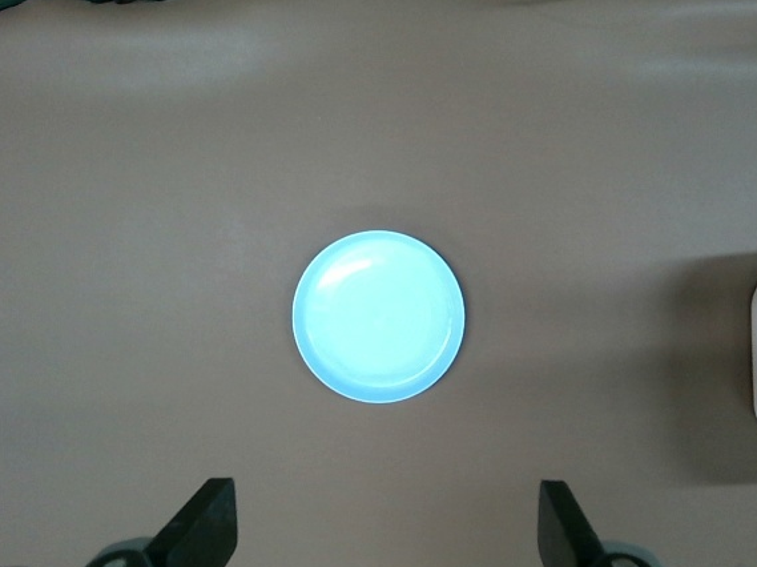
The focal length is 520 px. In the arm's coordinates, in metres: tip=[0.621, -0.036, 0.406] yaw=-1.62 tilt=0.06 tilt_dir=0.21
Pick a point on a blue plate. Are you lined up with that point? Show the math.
Blue plate: at (379, 317)
Spot straight below the gripper: (416, 358)
Gap right in the picture ~ -0.038 m
Gap up in the picture ~ 0.047 m
Picture right, in the arm's axes = (cos(yaw), sin(yaw)) = (cos(-1.62), sin(-1.62)) = (-0.049, -0.999)
Picture up, in the arm's axes = (-sin(yaw), cos(yaw)) = (0.999, -0.049)
Move = gap right * picture right + gap up * picture up = -0.038 * (-0.049, -0.999) + 0.047 * (0.999, -0.049) = (0.049, 0.036) m
Goal = tip + move = (0.621, -0.036) + (0.049, 0.036) = (0.670, 0.000) m
Distance to move = sqrt(0.049**2 + 0.036**2) = 0.061 m
Lined up (within 0.02 m)? 0.061 >= 0.02, so no
